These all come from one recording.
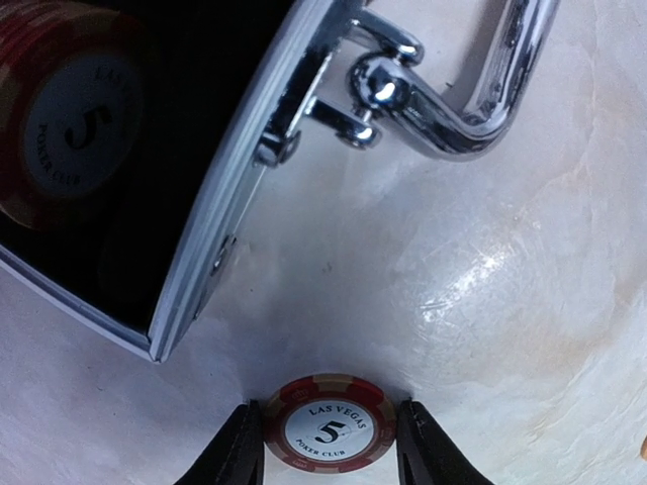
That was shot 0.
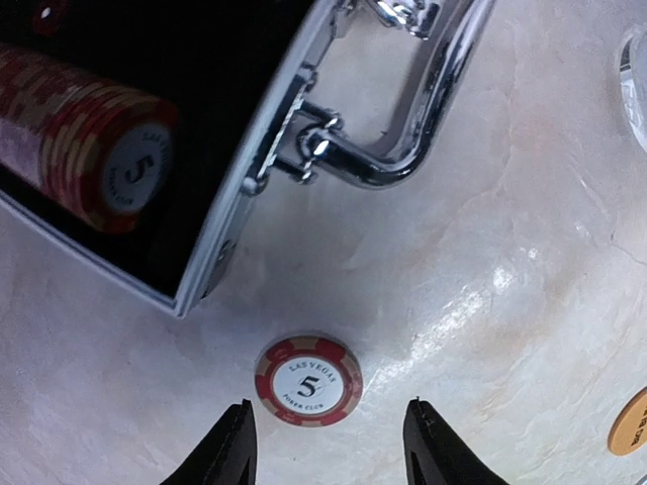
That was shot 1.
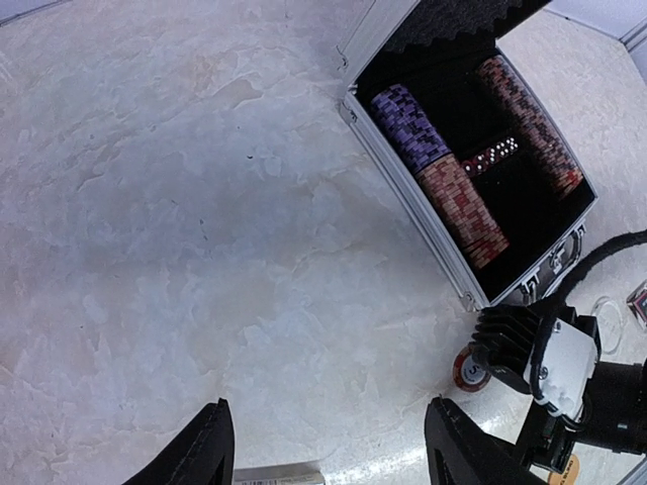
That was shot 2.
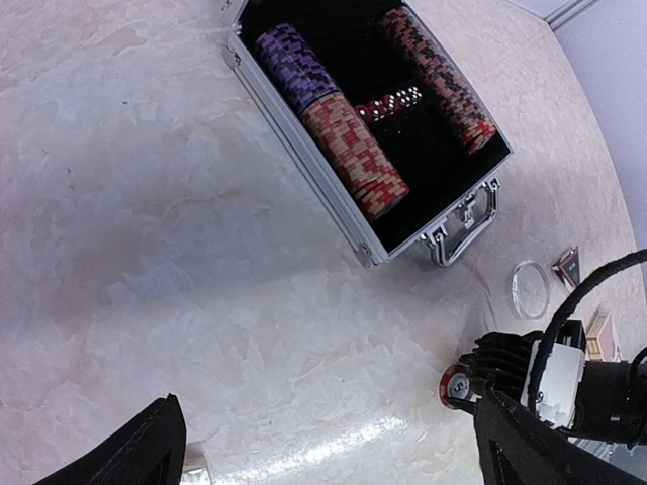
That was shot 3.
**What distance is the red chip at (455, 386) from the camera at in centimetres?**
about 26.1 centimeters

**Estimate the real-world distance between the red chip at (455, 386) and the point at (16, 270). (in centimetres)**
about 33.3 centimeters

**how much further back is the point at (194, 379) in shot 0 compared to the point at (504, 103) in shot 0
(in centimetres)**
about 2.9 centimeters

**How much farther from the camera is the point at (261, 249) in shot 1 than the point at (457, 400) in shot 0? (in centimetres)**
2.3 centimeters

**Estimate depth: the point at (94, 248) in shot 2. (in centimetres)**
about 23.7 centimeters

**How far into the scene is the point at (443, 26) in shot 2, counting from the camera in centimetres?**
about 24.9 centimeters

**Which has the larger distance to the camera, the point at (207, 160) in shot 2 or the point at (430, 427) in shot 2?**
the point at (207, 160) in shot 2

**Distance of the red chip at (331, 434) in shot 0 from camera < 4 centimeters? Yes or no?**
no

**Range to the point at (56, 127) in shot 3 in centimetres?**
about 19.6 centimeters

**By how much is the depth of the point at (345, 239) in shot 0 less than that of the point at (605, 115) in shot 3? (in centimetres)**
47.6 centimeters

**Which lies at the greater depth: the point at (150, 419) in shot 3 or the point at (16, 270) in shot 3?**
the point at (16, 270) in shot 3

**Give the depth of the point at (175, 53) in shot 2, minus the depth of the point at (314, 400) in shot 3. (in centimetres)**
5.5 centimeters

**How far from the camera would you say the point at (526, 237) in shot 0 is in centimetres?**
about 8.1 centimeters

